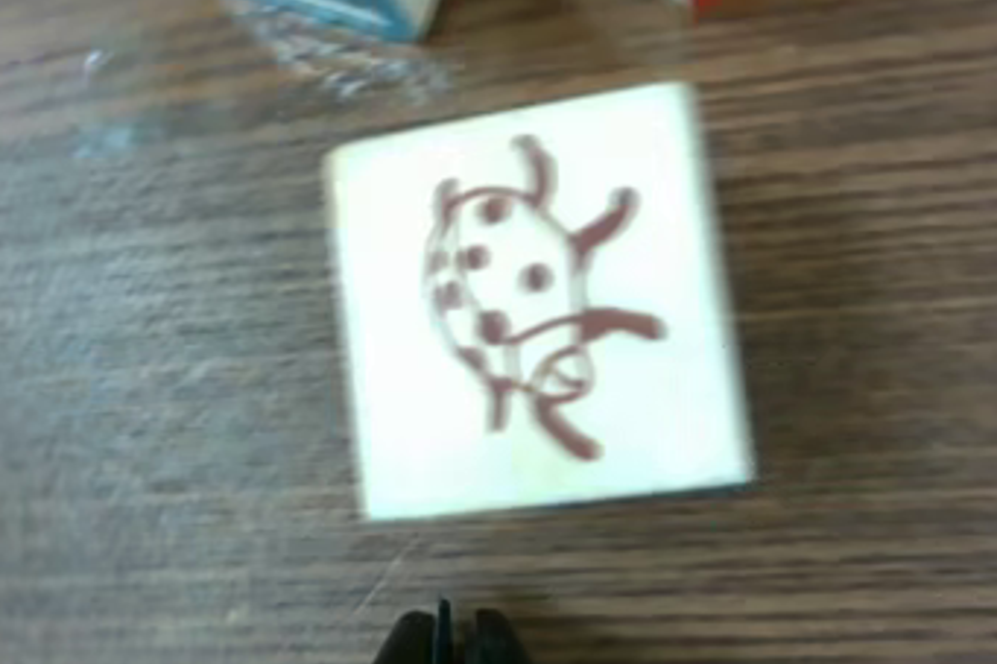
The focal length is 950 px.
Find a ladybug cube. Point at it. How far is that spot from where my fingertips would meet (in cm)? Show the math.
Where the fingertips would meet: pixel (453, 656), depth ≈ 9.5 cm
Ladybug cube: pixel (545, 393), depth ≈ 7.0 cm
Ahead = object depth − fingertip depth = 7.0 − 9.5 = -2.5 cm
Right of the fingertips ≈ 0.7 cm
Down from the fingertips ≈ -2.9 cm
Distance = √(ahead² + right² + down²) = √((-2.5)² + 0.7² + (-2.9)²) = 3.9 cm
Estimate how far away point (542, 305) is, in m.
0.071
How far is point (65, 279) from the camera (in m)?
0.115
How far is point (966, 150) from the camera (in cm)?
9.4
